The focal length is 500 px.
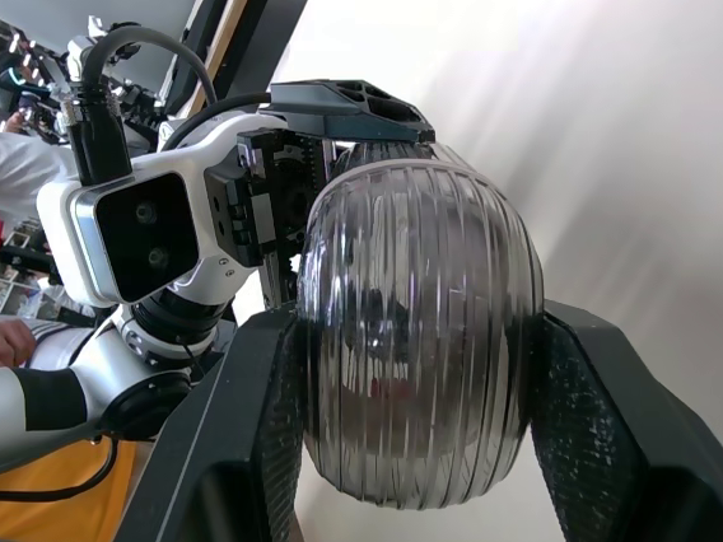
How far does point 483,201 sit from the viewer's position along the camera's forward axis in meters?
0.088

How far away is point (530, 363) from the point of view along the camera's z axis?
82 millimetres

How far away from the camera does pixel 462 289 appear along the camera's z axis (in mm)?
78

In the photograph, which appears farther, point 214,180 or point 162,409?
point 162,409

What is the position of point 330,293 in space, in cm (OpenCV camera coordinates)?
(-0.5, 0.4, 8.1)

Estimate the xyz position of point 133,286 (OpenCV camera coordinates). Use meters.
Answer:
(-0.083, 0.006, 0.180)

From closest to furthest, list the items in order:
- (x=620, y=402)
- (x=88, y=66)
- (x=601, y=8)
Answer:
(x=620, y=402), (x=88, y=66), (x=601, y=8)

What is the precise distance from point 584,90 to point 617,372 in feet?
0.657

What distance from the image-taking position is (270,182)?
0.188m

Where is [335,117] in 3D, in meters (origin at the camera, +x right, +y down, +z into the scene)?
(-0.008, -0.045, 0.145)

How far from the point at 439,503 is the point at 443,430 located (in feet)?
0.046

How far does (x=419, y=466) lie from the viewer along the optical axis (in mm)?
82

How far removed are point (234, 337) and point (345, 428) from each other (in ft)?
0.078

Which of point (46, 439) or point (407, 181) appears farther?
point (46, 439)

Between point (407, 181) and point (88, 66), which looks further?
point (88, 66)

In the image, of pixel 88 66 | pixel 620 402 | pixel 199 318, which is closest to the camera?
pixel 620 402

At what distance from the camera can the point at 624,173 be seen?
196 millimetres

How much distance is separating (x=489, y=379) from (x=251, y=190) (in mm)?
129

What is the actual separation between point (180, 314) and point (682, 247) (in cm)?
26.8

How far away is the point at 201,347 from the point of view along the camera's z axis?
1.108 ft

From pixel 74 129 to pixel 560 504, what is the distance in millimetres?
181

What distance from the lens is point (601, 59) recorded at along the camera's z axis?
8.87 inches

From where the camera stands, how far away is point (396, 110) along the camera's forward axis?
0.471 feet
